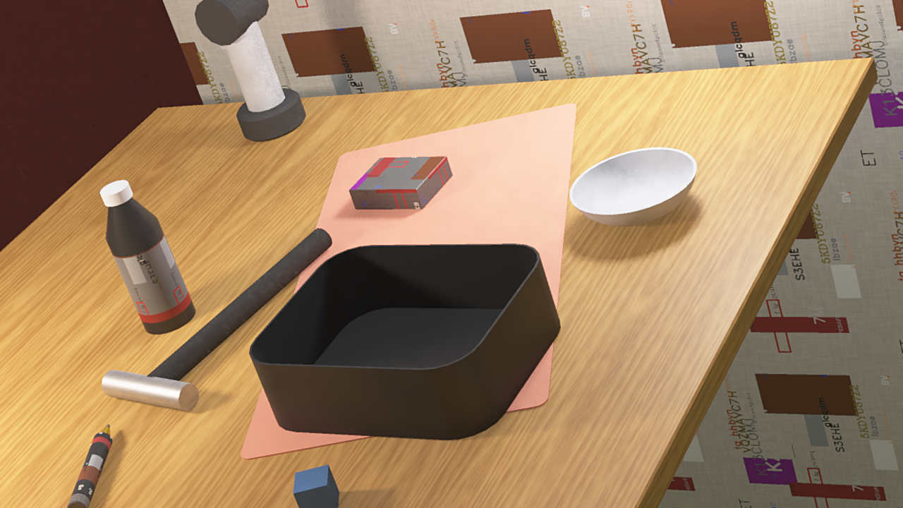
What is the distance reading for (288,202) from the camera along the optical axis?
209.7 cm

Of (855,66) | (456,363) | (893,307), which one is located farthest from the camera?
(893,307)

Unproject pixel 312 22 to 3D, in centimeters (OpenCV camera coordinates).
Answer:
(-18.4, -30.6, 242.0)

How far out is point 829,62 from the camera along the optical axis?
78.95 inches

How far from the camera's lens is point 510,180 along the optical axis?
197.8 centimetres

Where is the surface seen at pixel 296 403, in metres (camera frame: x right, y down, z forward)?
(-0.139, 0.134, 1.641)

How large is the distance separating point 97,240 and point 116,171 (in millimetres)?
189

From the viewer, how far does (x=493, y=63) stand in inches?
91.84

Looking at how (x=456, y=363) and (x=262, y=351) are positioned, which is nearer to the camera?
(x=456, y=363)

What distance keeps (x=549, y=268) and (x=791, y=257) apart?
0.61 meters

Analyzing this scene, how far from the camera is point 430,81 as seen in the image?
7.845ft

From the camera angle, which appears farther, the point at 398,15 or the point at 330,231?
the point at 398,15

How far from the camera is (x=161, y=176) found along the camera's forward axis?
7.450 ft

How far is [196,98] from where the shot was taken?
4.71 m

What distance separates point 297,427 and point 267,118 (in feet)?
2.23

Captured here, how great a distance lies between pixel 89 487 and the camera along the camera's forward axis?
5.455ft

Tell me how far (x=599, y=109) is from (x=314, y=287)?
47.7cm
